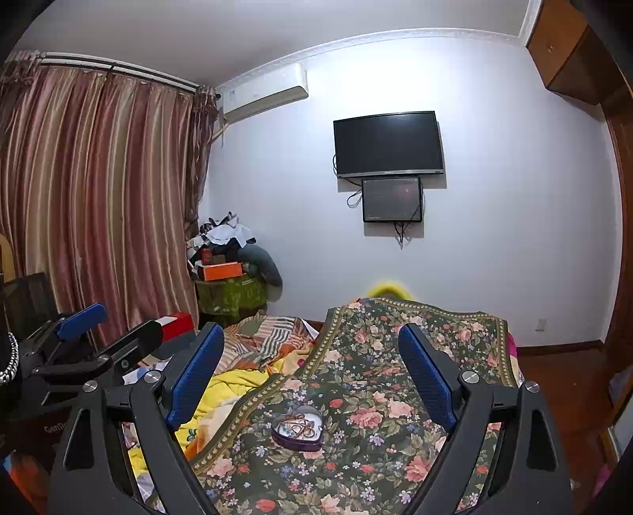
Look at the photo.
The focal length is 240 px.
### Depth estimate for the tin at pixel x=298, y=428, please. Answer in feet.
approx. 1.2 ft

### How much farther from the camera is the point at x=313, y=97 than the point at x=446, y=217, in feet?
approx. 0.8 ft

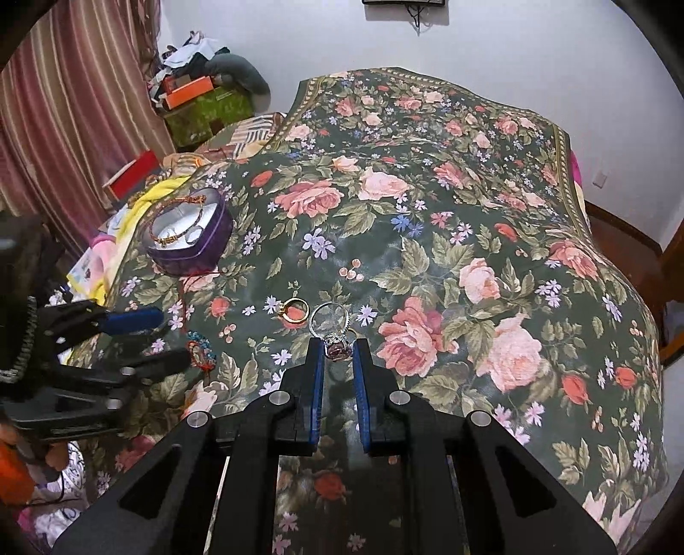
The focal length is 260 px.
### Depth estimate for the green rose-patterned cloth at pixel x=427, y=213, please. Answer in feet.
approx. 0.7 ft

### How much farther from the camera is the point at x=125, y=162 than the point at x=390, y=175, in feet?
approx. 3.1 ft

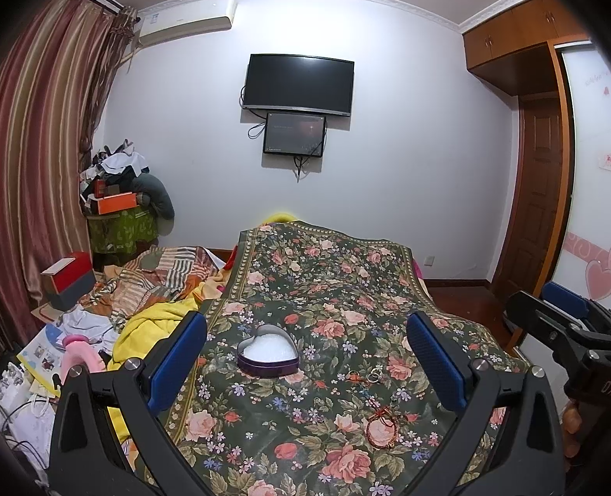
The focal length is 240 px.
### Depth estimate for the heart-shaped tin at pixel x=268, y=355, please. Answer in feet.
approx. 1.2 ft

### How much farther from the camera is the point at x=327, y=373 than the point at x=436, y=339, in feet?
approx. 0.9 ft

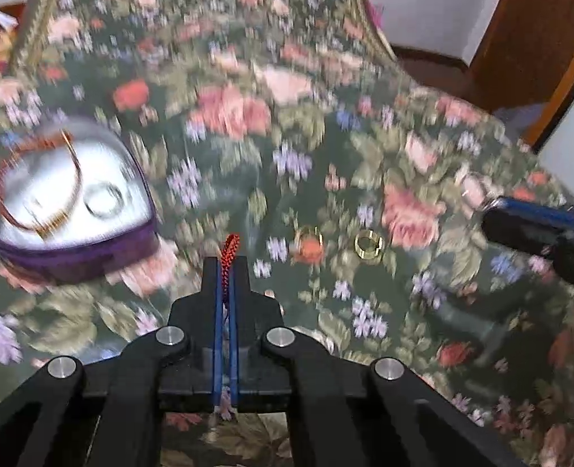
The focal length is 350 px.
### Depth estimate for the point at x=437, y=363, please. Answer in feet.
approx. 0.7 ft

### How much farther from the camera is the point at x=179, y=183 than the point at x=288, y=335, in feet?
approx. 0.4 ft

